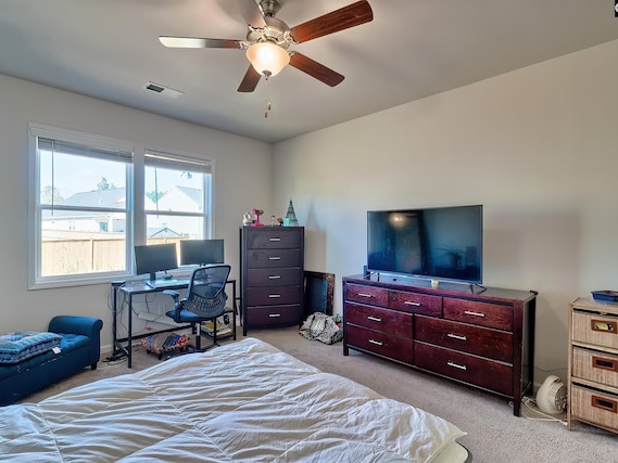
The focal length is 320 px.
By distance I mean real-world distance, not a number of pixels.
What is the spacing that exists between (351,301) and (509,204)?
5.81 ft

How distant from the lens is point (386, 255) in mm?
3371

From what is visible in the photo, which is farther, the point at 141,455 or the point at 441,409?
the point at 441,409

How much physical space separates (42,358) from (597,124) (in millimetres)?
4824

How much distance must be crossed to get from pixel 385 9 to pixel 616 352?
2.67m

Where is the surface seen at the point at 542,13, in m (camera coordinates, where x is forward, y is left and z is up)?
(2.12, -1.53, 1.43)

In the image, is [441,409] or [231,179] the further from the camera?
[231,179]

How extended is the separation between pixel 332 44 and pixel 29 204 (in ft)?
10.6

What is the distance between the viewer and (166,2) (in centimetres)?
197

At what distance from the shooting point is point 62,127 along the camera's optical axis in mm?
3224

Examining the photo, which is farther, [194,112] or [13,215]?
[194,112]

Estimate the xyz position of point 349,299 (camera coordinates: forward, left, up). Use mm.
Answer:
(3454, -433, -742)

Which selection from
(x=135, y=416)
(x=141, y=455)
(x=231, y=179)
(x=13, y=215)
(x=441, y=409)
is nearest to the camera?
(x=141, y=455)

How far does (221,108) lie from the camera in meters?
3.71

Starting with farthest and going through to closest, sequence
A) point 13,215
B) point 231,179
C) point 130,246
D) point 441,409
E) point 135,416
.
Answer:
1. point 231,179
2. point 130,246
3. point 13,215
4. point 441,409
5. point 135,416

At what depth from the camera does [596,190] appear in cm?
254

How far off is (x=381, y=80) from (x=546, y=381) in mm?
2904

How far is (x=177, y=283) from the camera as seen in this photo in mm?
3568

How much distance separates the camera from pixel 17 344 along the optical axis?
2.46 metres

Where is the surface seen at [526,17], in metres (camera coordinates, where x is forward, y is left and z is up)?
(2.17, -1.45, 1.43)

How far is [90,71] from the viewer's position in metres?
2.81

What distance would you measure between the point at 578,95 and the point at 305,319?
3.78 metres

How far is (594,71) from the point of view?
2536mm
